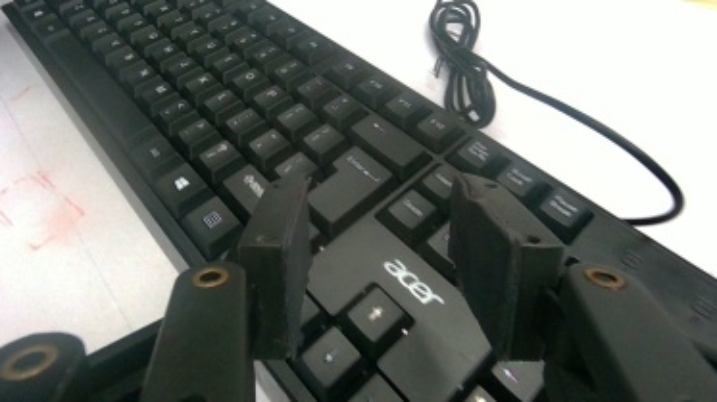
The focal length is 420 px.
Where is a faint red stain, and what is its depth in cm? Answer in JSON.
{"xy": [31, 208], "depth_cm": 18.6}
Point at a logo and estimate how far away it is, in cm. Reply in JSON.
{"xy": [396, 268], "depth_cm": 14.5}
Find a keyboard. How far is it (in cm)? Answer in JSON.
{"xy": [223, 102], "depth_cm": 19.6}
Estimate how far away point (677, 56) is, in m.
0.254
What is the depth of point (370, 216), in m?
0.158
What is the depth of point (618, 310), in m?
0.059
